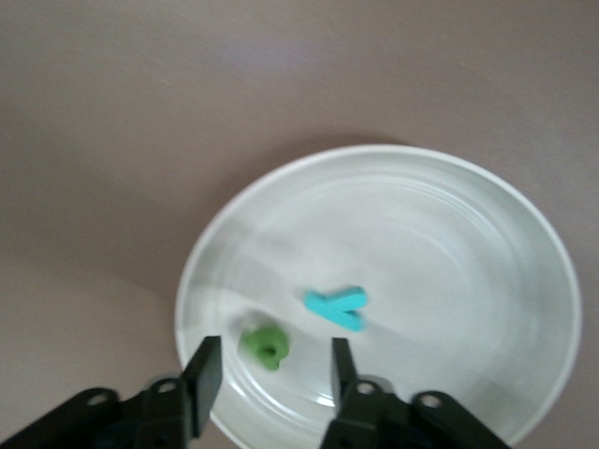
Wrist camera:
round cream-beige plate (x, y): x=448, y=234
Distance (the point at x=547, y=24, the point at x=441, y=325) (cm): 15.2
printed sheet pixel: Not found
